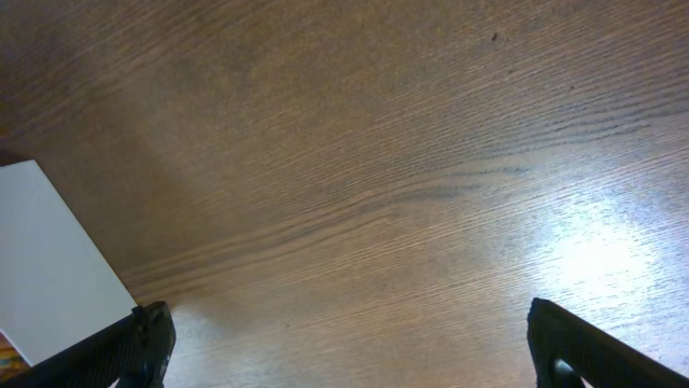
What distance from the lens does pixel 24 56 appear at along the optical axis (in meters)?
0.266

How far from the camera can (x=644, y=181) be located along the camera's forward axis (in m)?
0.235

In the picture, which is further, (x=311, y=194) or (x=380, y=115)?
(x=311, y=194)

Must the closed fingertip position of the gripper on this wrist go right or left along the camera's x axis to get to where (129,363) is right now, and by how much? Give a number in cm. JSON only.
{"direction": "left", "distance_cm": 4.7}

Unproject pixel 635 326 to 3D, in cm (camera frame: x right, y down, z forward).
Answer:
(23.0, 10.4, 27.0)

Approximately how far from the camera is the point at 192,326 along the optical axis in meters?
0.330

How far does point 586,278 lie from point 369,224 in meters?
0.169

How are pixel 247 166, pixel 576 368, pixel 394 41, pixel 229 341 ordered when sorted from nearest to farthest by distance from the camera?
pixel 576 368 < pixel 394 41 < pixel 247 166 < pixel 229 341

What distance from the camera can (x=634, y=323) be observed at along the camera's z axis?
0.269 meters

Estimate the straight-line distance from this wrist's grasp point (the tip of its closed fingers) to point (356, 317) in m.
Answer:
0.220

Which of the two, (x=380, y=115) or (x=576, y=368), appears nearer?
(x=576, y=368)

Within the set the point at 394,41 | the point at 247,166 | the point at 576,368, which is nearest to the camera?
the point at 576,368

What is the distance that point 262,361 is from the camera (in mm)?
332

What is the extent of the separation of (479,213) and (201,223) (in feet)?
0.728

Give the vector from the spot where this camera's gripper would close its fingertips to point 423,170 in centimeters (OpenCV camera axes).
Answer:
(6.0, -5.1, 15.9)

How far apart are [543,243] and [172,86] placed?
299 millimetres

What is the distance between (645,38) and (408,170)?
0.162 meters

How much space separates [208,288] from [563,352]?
0.961 ft

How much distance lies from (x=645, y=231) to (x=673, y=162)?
51mm

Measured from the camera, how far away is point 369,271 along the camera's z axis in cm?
28.5

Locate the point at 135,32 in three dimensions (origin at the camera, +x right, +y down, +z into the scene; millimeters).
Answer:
(-149, -115, 249)

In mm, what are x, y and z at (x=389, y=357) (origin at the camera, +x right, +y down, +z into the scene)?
(43, 147, 311)

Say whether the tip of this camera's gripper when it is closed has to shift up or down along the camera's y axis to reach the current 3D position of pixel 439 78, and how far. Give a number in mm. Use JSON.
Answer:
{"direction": "up", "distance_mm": 111}

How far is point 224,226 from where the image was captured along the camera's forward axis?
0.952 feet

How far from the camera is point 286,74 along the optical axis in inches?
9.63

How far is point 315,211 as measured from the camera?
0.275 metres

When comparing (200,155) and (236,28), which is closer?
(236,28)
